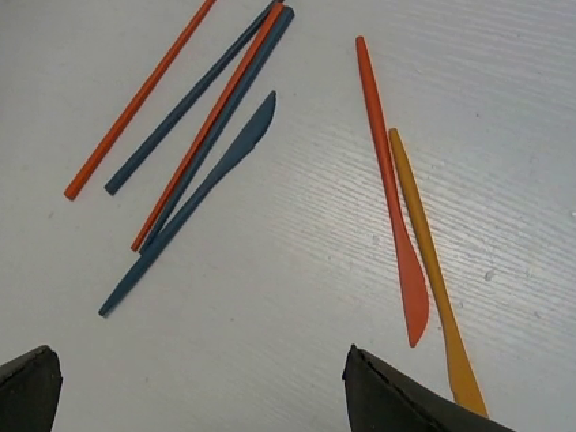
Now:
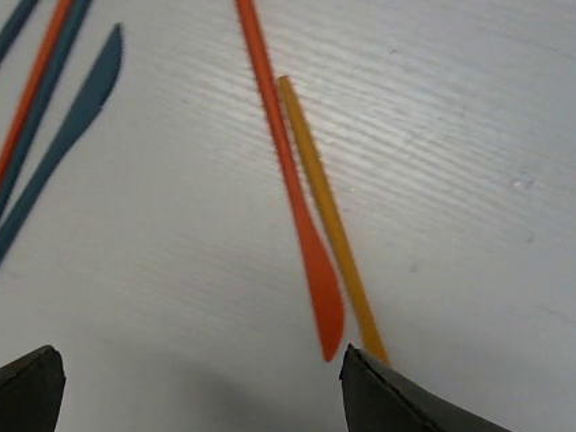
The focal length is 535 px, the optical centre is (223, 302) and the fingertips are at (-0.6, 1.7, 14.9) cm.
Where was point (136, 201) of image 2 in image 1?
[270, 214]
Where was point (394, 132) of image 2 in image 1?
[475, 172]
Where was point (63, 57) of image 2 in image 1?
[231, 110]
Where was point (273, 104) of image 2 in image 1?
[383, 147]
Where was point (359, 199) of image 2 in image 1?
[446, 220]
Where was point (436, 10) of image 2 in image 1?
[510, 88]
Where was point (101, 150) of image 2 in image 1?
[249, 176]
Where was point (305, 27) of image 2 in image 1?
[411, 98]
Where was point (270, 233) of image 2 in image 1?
[372, 243]
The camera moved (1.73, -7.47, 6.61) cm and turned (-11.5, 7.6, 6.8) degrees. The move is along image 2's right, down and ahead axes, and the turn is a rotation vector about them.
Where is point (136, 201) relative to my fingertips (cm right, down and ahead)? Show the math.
Match in image 1: (270, 214)
Lens distortion: small
With the camera's turn undone = (270, 214) rotated by (11.5, -7.6, -6.8) degrees = (181, 98)
Disparity in y = 98 - 201 = -103 px
Pixels from centre = 98 - 302 = -204 px
Depth = (focal length · move down - pixels from centre · move ahead) / disparity = (535 · (-7.47) - (-204) · 6.61) / (-103) = (-3996.45 - (-1348.44)) / (-103) = -2648.01 / (-103) = 25.7 cm
Right of the camera = (x - centre x) · depth / focal length = (136 - 223) · 25.7 / 535 = -4.2 cm
Down from the camera = (y - centre y) · depth / focal length = (201 - 302) · 25.7 / 535 = -4.9 cm
From the fingertips = (right, down, depth) - fingertips = (-4.2, -4.9, 25.7) - (-0.6, 1.7, 14.9) = (-3.6, -6.6, 10.8) cm
Between the fingers? no
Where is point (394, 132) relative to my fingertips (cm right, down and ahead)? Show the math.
Match in image 1: (475, 172)
Lens distortion: small
With the camera's turn undone = (475, 172) rotated by (11.5, -7.6, -6.8) degrees = (385, 35)
Disparity in y = 35 - 132 = -97 px
Pixels from centre = 35 - 302 = -267 px
Depth = (focal length · move down - pixels from centre · move ahead) / disparity = (535 · (-7.47) - (-267) · 6.61) / (-97) = (-3996.45 - (-1764.87)) / (-97) = -2231.58 / (-97) = 23.0 cm
Right of the camera = (x - centre x) · depth / focal length = (394 - 223) · 23.0 / 535 = 7.4 cm
Down from the camera = (y - centre y) · depth / focal length = (132 - 302) · 23.0 / 535 = -7.3 cm
From the fingertips = (right, down, depth) - fingertips = (7.4, -7.3, 23.0) - (-0.6, 1.7, 14.9) = (8.0, -9.0, 8.1) cm
Between the fingers? no
